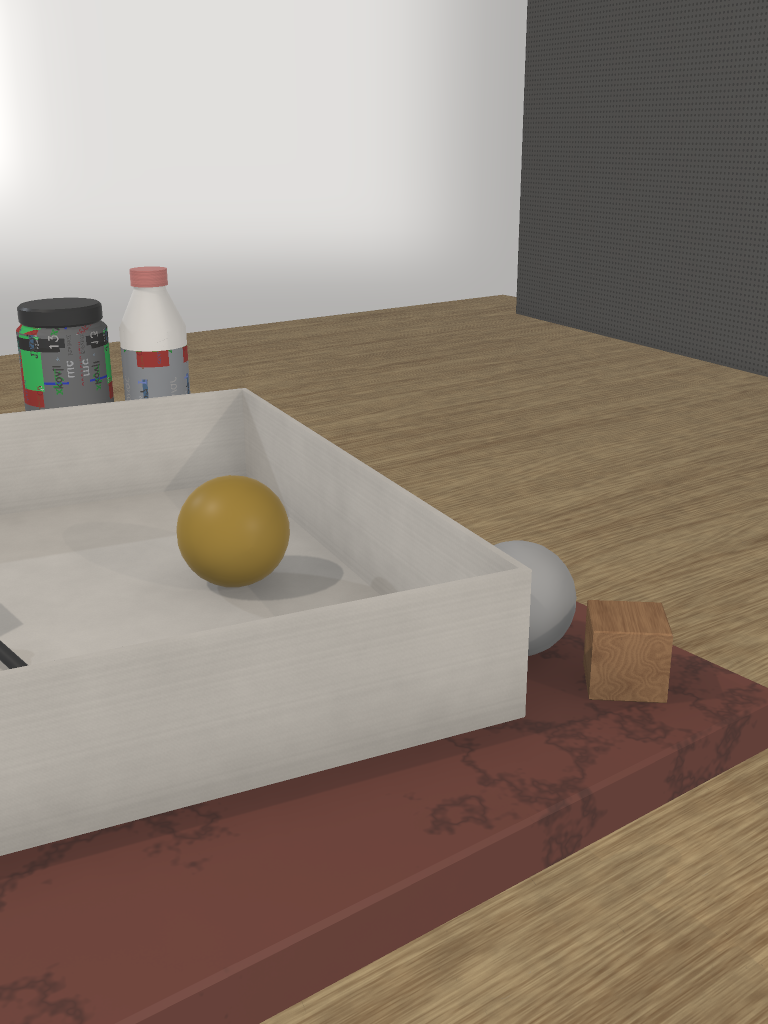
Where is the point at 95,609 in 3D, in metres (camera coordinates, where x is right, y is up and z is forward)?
(-0.165, -0.056, 0.614)

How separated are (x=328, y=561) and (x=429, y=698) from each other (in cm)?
21.7

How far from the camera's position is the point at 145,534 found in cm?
72.8

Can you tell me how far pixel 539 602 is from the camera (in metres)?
0.53

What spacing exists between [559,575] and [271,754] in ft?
0.58

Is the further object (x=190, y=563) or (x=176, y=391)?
(x=176, y=391)

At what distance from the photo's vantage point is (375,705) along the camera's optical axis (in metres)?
0.47

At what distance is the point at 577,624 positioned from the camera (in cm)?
60.0

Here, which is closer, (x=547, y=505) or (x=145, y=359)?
(x=145, y=359)

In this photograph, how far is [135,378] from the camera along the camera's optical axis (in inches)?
34.66

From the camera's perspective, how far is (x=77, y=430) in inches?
30.37

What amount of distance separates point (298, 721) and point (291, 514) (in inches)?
12.48

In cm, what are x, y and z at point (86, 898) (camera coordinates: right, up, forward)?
(-10.7, -13.9, 38.8)

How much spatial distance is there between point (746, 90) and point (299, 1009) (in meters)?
4.19

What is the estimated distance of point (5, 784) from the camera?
403 mm

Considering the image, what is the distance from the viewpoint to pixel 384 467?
10.986 ft

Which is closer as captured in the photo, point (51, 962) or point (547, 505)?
point (51, 962)
